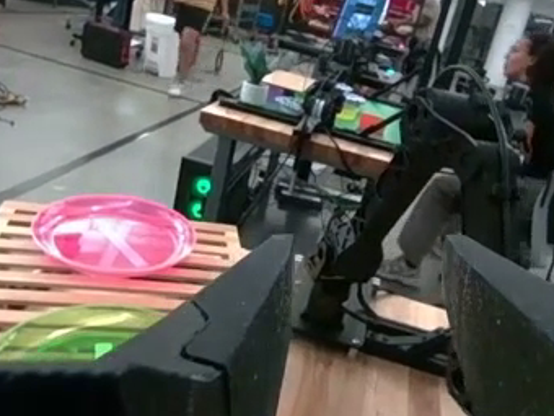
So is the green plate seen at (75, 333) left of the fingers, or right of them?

left

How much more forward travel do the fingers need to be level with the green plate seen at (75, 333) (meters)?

roughly 0.241 metres

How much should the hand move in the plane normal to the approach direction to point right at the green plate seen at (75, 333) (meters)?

left 0.206 metres, down 0.205 metres

